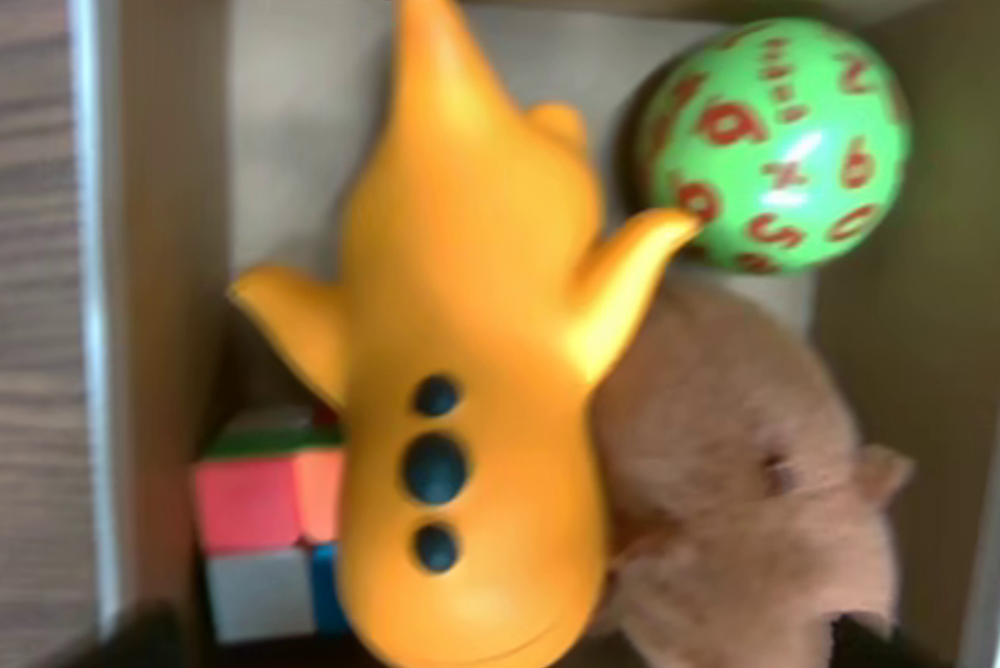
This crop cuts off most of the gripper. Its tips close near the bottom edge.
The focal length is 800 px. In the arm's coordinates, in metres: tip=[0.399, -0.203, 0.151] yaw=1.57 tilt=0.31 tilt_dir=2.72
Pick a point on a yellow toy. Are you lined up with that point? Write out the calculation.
Yellow toy: pixel (455, 346)
Going straight down, the gripper lands at: (469, 491)
Error right in the picture ≈ -0.001 m
Error up in the picture ≈ 0.025 m
Picture right, in the arm's axes = (cos(yaw), sin(yaw)) = (cos(1.57), sin(1.57)) = (0.001, 1.000)
Picture up, in the arm's axes = (-sin(yaw), cos(yaw)) = (-1.000, 0.001)
Move = error right · picture right + error up · picture up = -0.001 · (0.001, 1.000) + 0.025 · (-1.000, 0.001) = (-0.025, -0.001) m
Target = tip + move = (0.399, -0.203) + (-0.025, -0.001) = (0.374, -0.204) m
Length of the move = √((-0.025)² + (-0.001)²) = 0.025 m
Lined up (within 0.02 m)? 0.025 ≥ 0.02, so no
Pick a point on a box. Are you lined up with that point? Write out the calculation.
Box: pixel (228, 1)
Going straight down, the gripper lands at: (469, 491)
Error right in the picture ≈ -0.058 m
Error up in the picture ≈ 0.108 m
Picture right, in the arm's axes = (cos(yaw), sin(yaw)) = (cos(1.57), sin(1.57)) = (0.001, 1.000)
Picture up, in the arm's axes = (-sin(yaw), cos(yaw)) = (-1.000, 0.001)
Move = error right · picture right + error up · picture up = -0.058 · (0.001, 1.000) + 0.108 · (-1.000, 0.001) = (-0.108, -0.058) m
Target = tip + move = (0.399, -0.203) + (-0.108, -0.058) = (0.291, -0.261) m
Length of the move = √((-0.108)² + (-0.058)²) = 0.123 m
Lined up (within 0.02 m)? 0.123 ≥ 0.02, so no
